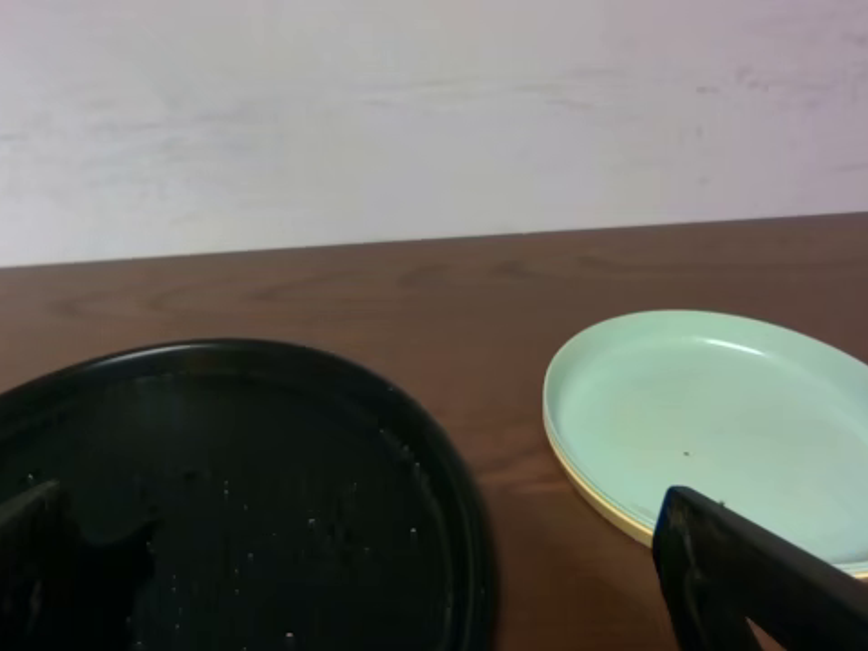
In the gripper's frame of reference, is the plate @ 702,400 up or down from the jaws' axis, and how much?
down: 11.2 cm
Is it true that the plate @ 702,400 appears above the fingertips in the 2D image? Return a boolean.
true
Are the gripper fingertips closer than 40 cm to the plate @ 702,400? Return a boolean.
true
